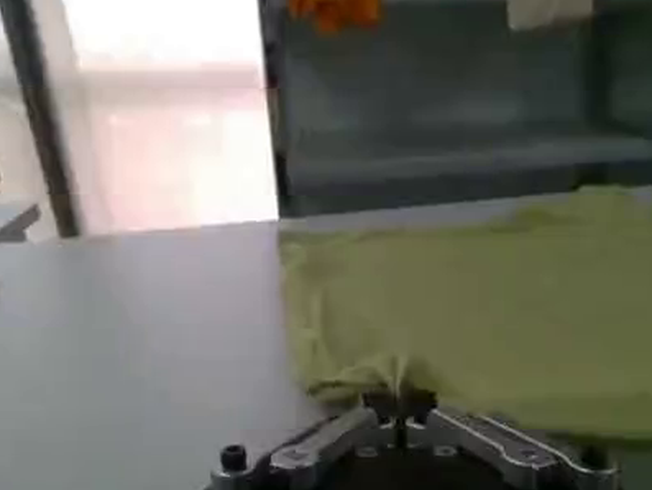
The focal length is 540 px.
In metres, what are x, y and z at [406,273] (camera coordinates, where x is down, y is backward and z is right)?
(0.026, -0.484, 0.073)

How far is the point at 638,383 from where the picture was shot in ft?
1.000

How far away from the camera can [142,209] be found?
1.808m

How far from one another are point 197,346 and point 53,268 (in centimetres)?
24.9

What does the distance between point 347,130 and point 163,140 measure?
0.599 meters

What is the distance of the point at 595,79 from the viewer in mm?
1532

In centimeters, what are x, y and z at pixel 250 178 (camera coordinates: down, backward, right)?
(-21.3, -177.8, -24.0)

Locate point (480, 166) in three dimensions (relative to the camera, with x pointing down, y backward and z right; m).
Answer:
(-0.178, -1.229, 0.355)

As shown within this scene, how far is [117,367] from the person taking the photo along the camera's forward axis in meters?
0.373

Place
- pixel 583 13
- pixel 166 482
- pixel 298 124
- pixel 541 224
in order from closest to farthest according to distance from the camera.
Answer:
pixel 166 482, pixel 541 224, pixel 583 13, pixel 298 124

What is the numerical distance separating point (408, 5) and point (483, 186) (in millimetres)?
548

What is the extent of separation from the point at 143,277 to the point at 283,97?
106.6 centimetres

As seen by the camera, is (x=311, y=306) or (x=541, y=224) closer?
(x=311, y=306)

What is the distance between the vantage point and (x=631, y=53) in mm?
1480

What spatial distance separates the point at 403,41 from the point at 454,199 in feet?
1.534

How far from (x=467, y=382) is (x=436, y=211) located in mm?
362

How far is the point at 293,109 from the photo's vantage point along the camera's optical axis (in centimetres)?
150.7

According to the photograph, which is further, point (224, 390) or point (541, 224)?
point (541, 224)

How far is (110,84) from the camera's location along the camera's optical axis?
66.00 inches

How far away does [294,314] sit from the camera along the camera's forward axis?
0.416 metres

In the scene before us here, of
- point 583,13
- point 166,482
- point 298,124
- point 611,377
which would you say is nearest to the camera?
point 166,482

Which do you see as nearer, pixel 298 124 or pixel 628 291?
pixel 628 291

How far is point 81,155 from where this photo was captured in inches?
68.58
